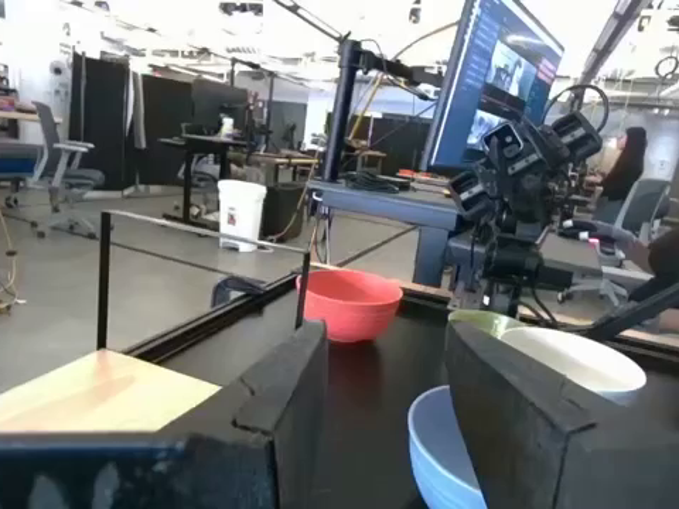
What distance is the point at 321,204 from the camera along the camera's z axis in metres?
1.322

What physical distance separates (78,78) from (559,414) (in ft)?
18.151

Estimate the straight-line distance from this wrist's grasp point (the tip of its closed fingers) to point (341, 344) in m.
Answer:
0.527

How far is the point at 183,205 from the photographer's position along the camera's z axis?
5118 mm

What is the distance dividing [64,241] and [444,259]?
3.972 metres

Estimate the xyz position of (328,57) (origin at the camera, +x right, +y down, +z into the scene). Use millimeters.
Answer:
(-122, -2298, 5346)

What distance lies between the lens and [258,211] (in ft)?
14.298

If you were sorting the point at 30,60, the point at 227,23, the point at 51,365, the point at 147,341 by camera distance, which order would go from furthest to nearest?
the point at 227,23 > the point at 30,60 > the point at 51,365 > the point at 147,341

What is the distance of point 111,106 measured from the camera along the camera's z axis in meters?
4.792

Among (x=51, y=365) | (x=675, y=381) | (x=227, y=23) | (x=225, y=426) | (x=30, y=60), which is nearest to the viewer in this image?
(x=225, y=426)

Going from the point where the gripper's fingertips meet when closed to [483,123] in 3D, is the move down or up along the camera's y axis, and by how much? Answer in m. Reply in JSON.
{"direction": "up", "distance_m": 0.355}

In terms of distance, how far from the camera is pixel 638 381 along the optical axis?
1.487ft

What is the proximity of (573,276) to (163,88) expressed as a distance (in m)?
5.097

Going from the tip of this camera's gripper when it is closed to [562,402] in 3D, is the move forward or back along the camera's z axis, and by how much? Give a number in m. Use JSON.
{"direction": "back", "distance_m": 0.044}

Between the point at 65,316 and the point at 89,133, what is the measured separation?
111.80 inches

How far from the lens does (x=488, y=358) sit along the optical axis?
8.2 centimetres

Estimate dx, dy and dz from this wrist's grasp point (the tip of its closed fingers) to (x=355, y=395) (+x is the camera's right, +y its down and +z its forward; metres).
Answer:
(0.006, 0.135, 0.392)

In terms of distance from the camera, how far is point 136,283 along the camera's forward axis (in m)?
3.243

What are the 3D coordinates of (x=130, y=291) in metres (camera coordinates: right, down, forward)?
(-1.386, 0.249, 3.053)

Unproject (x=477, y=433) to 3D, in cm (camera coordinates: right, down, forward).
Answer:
(2.6, 3.4, 8.5)

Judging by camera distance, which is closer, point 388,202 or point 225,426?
point 225,426

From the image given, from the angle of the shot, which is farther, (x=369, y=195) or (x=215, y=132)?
(x=215, y=132)

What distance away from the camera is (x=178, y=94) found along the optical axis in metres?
5.193

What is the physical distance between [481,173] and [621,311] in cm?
33.2

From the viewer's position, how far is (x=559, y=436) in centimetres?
5.9

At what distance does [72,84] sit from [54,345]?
11.371 ft

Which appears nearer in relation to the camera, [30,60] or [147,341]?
[147,341]
